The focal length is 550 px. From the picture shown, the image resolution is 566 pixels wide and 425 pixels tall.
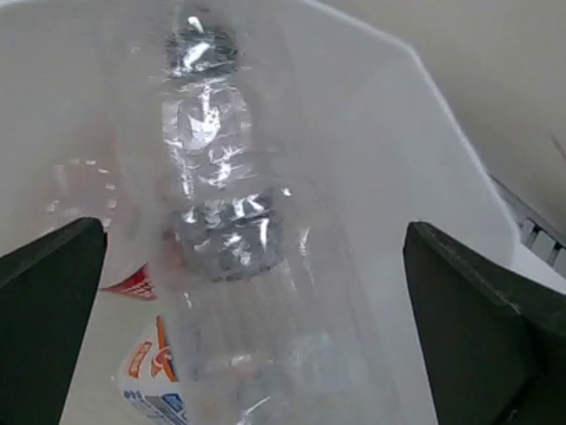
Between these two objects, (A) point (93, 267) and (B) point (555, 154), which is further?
(B) point (555, 154)

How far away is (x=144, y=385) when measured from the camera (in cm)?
39.4

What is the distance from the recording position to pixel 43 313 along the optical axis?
0.114 meters

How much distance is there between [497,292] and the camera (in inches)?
3.73

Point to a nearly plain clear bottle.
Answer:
(205, 111)

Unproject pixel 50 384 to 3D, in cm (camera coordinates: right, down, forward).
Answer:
(-5.0, 3.7, 11.9)

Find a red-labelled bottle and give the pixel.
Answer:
(130, 280)

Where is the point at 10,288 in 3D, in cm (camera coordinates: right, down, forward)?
(-5.0, 1.4, 9.8)

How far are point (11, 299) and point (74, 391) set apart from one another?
13.38 inches

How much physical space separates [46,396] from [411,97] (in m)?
0.196

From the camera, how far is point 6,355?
0.324 ft

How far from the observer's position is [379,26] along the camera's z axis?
21.93 inches

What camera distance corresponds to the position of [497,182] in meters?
0.600

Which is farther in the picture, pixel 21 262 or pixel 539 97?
pixel 539 97

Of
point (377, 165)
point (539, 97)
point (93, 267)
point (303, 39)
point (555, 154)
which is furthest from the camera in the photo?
point (555, 154)

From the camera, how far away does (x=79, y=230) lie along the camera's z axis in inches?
5.31

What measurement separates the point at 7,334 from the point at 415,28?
51.4 centimetres

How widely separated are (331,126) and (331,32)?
0.062m

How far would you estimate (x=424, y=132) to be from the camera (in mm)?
255
